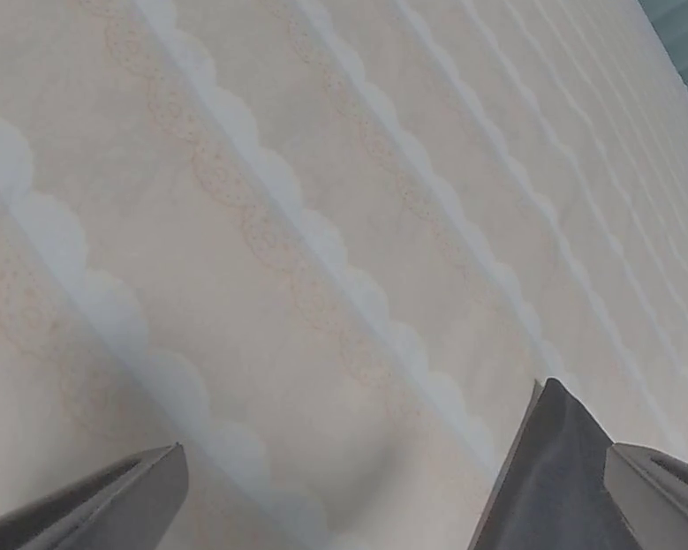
From where the camera sits, does the spot at 279,523 lie nearer than the spot at 372,240? Format: JSON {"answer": true}
How far back from the lens is the spot at 32,242 in cm? Format: JSON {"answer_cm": 11.9}
In terms of distance from the camera, does the spot at 485,19 exceed the spot at 195,308? Format: JSON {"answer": true}
